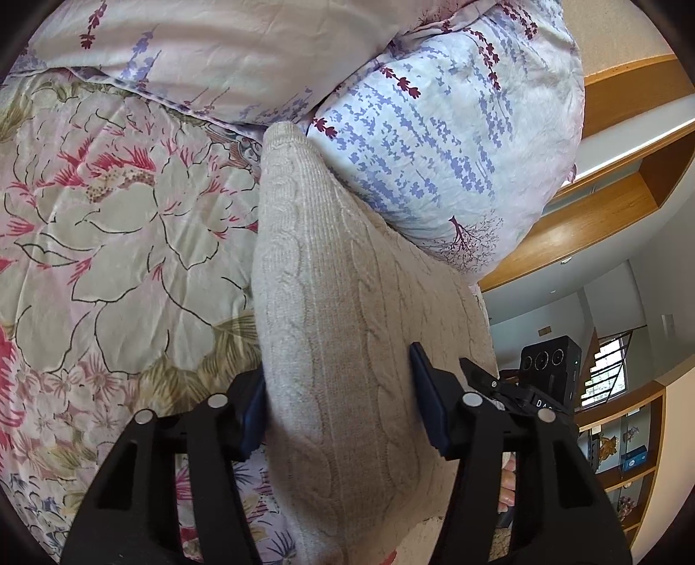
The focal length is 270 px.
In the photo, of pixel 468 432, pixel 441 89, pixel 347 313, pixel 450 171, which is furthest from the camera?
pixel 450 171

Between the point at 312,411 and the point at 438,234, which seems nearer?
the point at 312,411

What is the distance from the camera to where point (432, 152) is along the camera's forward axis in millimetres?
180

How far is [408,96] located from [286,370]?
7.20 inches

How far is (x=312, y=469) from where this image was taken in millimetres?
67

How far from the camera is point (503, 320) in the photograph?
4635 mm

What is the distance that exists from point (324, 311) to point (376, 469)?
0.185 feet

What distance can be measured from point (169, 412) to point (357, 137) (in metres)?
0.187

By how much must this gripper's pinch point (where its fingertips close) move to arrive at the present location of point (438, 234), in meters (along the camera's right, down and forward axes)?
(0.094, -0.086, 0.126)

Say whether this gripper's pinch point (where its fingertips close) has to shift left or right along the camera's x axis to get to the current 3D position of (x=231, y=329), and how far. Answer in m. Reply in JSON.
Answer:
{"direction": "left", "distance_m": 0.050}

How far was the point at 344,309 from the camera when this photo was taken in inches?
3.42

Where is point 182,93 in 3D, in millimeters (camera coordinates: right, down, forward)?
(-90, -106, 98)

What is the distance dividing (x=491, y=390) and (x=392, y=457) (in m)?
0.155

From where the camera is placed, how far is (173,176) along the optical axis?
105 millimetres

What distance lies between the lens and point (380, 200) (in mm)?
208

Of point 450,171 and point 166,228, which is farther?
point 450,171

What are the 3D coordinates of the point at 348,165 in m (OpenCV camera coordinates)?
(0.002, -0.084, 0.177)

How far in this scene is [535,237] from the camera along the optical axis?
4.145 ft

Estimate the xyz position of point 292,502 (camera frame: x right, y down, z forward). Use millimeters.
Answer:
(-18, 71, 64)

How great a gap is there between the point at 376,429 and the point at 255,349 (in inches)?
2.55

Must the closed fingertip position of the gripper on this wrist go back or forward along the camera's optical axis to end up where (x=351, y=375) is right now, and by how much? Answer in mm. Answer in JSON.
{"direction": "back", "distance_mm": 50}

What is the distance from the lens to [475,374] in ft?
0.627

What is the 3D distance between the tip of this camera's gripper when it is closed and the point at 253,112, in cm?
15.3

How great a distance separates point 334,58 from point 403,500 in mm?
227

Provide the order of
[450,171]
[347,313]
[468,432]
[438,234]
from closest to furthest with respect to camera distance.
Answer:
1. [468,432]
2. [347,313]
3. [450,171]
4. [438,234]

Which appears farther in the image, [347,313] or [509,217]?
[509,217]

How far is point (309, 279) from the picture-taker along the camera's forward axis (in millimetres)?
87
